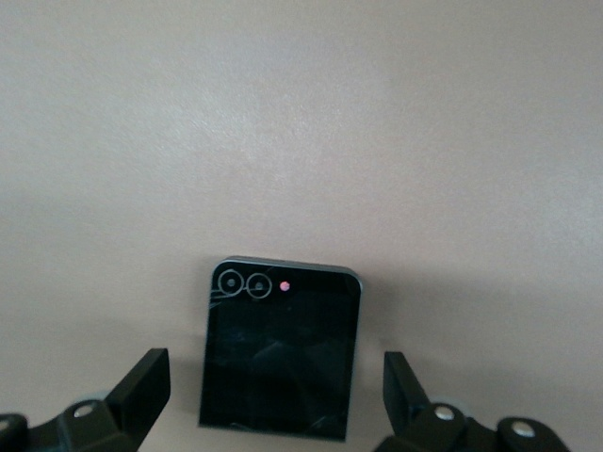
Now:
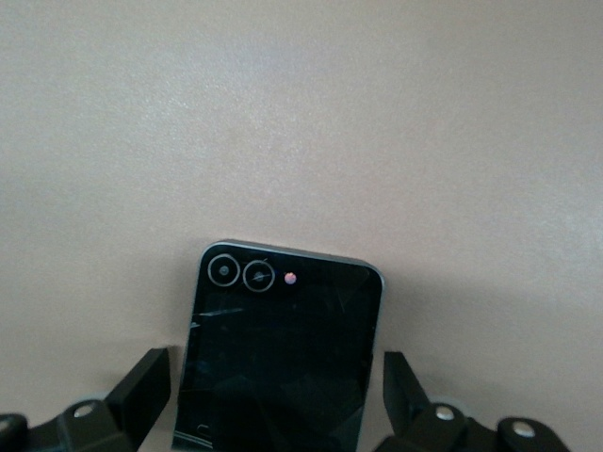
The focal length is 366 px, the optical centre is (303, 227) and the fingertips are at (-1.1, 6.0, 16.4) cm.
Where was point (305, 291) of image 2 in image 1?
[297, 296]
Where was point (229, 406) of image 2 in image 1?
[244, 390]
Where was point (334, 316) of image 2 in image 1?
[322, 316]
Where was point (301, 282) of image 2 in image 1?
[294, 288]
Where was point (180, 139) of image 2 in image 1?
[190, 176]
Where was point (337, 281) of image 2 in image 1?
[324, 286]
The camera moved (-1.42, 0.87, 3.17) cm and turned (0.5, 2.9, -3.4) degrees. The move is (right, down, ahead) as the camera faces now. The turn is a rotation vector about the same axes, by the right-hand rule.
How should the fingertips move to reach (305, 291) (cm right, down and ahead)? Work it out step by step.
Same point in image 1: (297, 296)
Lens distortion: small
Corrected for the turn = (297, 296) rotated by (-0.5, -2.9, 3.4) degrees = (274, 298)
Disparity in x = 274 - 305 = -31 px
Pixels from centre = 274 - 303 = -29 px
Depth = (focal length * move right - pixels from centre * move ahead) / disparity = (366 * (-1.42) - (-29) * 3.17) / (-31) = (-519.72 - (-91.93)) / (-31) = -427.79 / (-31) = 13.8 cm
Right of the camera = (x - centre x) * depth / focal length = (305 - 303) * 13.8 / 366 = 0.1 cm
Down from the camera = (y - centre y) * depth / focal length = (291 - 227) * 13.8 / 366 = 2.4 cm
Offset = (right, down, depth) - fingertips = (0.1, 2.4, 13.8) - (-1.1, 6.0, 16.4) = (1.2, -3.6, -2.6) cm
If I closed now, would that point be between the fingertips? no
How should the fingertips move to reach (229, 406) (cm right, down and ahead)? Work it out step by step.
Same point in image 1: (244, 390)
Lens distortion: small
Corrected for the turn = (244, 390) rotated by (-0.5, -2.9, 3.4) degrees = (215, 391)
Disparity in y = 391 - 406 = -15 px
Pixels from centre = 391 - 227 = 164 px
Depth = (focal length * move down - pixels from centre * move ahead) / disparity = (366 * 0.87 - 164 * 3.17) / (-15) = (318.42 - 519.88) / (-15) = -201.46 / (-15) = 13.4 cm
Right of the camera = (x - centre x) * depth / focal length = (229 - 303) * 13.4 / 366 = -2.7 cm
Down from the camera = (y - centre y) * depth / focal length = (406 - 227) * 13.4 / 366 = 6.6 cm
Offset = (right, down, depth) - fingertips = (-2.7, 6.6, 13.4) - (-1.1, 6.0, 16.4) = (-1.6, 0.6, -3.0) cm
If I closed now, would that point be between the fingertips? maybe
